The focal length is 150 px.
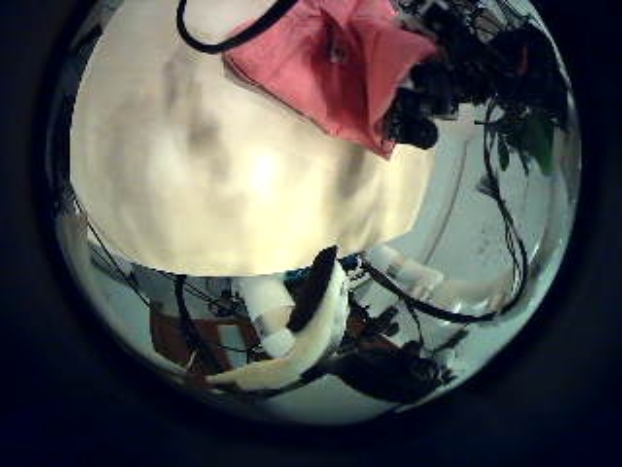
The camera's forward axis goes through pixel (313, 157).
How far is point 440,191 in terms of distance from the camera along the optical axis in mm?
916

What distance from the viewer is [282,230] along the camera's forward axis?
240 mm

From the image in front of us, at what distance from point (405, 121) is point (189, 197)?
0.933 ft

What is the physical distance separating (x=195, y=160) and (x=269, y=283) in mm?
268

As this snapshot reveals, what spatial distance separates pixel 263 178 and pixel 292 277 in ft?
1.061

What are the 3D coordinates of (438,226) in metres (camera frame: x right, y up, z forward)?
(0.993, -0.548, 0.866)

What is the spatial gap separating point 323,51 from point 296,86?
0.255 ft

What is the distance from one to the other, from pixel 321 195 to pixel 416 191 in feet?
1.893

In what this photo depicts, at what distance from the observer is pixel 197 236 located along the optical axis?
0.161m

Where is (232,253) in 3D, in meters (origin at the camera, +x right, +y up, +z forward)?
(-0.133, -0.158, 0.195)

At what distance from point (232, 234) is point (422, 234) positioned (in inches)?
54.41

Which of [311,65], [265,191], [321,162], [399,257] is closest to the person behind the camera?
[311,65]

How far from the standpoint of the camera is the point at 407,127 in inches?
5.90

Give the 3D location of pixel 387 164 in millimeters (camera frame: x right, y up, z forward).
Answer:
(209, -19, 386)

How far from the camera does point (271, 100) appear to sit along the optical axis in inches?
7.46

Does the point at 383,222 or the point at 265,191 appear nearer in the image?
the point at 265,191

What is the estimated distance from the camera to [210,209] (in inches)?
6.66

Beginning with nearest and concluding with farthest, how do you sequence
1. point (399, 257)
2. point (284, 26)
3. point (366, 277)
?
point (284, 26), point (399, 257), point (366, 277)

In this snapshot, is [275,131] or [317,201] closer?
[275,131]

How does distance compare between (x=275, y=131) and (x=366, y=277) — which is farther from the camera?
(x=366, y=277)

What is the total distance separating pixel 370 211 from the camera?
0.382m

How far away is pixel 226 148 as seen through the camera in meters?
0.170

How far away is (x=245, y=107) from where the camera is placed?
0.569ft
